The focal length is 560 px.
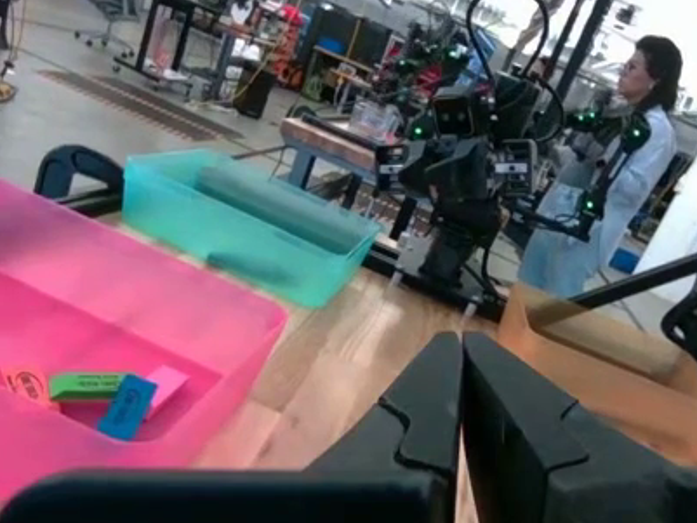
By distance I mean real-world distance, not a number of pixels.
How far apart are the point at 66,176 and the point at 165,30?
5391 mm

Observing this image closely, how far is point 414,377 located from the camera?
0.274 feet

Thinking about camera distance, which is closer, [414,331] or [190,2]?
[414,331]

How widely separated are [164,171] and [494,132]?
0.39 meters

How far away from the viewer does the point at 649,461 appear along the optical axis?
5.7cm

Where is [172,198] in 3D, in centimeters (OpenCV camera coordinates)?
(-17.9, -6.5, 61.0)

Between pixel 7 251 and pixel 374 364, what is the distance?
0.31 m

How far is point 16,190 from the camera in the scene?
1.485ft

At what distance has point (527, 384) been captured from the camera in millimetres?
79

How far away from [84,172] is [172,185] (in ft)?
0.41

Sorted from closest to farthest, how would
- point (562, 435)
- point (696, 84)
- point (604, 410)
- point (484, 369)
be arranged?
point (562, 435) → point (484, 369) → point (604, 410) → point (696, 84)

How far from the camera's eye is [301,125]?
6.173ft

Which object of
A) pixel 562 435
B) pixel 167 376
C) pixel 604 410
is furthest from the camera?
pixel 604 410

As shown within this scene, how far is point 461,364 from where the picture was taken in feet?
0.29

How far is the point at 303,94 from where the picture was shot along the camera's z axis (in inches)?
203.31

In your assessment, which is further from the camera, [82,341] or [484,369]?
[82,341]

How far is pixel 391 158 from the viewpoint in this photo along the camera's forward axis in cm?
64.9

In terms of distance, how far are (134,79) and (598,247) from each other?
4993 millimetres

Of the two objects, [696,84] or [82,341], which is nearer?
[82,341]

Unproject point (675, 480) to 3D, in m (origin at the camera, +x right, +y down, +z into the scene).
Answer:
(0.023, 0.015, 0.037)

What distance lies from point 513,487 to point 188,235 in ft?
1.90

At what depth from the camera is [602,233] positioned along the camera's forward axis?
6.434ft

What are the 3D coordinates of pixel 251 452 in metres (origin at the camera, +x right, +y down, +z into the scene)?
(-0.061, 0.124, 0.373)
